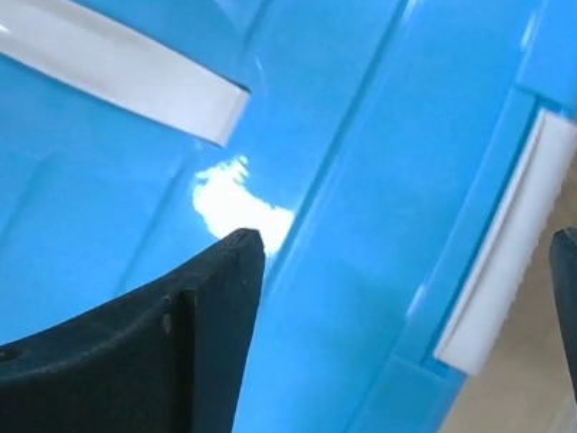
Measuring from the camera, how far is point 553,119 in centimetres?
17.2

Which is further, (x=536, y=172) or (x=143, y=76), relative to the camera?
(x=143, y=76)

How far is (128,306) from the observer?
10.4 centimetres

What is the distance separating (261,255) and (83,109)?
96mm

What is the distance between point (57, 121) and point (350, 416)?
13.1 cm

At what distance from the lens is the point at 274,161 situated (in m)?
0.197

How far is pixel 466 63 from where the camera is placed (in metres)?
0.185

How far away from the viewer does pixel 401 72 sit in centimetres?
18.9

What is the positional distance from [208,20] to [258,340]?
0.102 m

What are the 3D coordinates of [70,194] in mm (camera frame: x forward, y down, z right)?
(211, -7, -67)

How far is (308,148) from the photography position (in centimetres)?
19.5

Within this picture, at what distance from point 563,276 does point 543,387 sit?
0.784 ft

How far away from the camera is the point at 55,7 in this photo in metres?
0.215

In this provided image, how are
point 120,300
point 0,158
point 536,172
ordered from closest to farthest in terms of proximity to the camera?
point 120,300 < point 536,172 < point 0,158

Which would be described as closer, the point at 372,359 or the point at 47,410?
the point at 47,410

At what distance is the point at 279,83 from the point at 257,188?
3.4cm

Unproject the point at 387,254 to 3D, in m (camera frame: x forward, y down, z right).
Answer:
(0.186, 0.011, 0.030)

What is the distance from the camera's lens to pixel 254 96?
200 millimetres

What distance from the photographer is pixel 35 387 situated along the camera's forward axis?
67 millimetres

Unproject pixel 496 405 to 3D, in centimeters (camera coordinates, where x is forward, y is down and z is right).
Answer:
(34.2, 10.7, 11.7)

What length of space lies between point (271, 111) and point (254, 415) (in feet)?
0.301

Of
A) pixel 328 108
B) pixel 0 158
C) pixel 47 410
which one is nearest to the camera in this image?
pixel 47 410

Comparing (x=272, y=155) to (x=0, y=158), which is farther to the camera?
(x=0, y=158)
